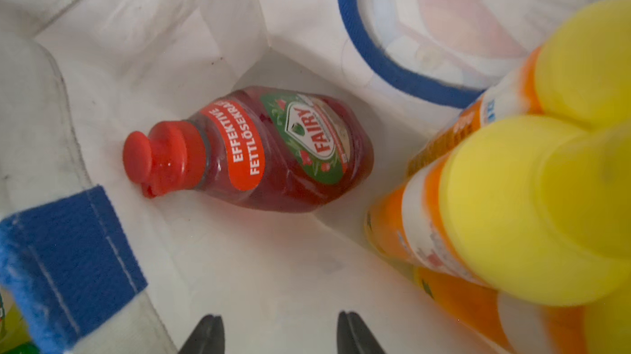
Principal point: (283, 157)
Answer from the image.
Give the 3D coordinates of the red bottle relative to the camera origin, in inches, with the axis convention x forward, y left, z up.
7.3, 0.2, 0.2

